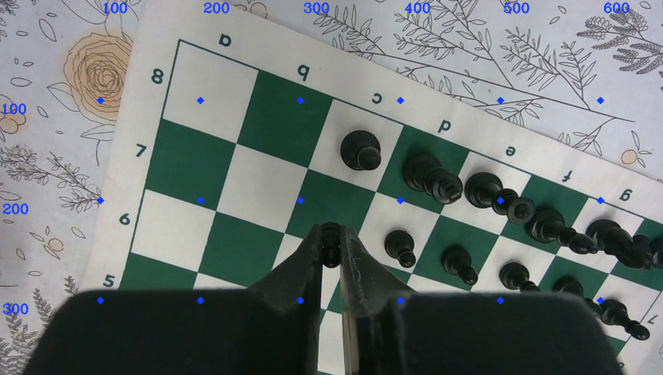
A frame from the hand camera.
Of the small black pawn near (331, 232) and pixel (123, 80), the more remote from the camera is pixel (123, 80).
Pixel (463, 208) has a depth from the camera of 180 mm.
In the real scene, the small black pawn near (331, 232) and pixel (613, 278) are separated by 180 mm, point to point.
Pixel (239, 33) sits 152 mm from the camera.
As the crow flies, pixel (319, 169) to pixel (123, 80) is 100 mm.
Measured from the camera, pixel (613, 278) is 196 mm away.
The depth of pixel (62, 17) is 148 mm.
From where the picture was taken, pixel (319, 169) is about 170 mm away.
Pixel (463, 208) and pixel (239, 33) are 140 mm apart.
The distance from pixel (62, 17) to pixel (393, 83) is 152 mm.
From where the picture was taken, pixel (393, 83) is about 161 mm away.
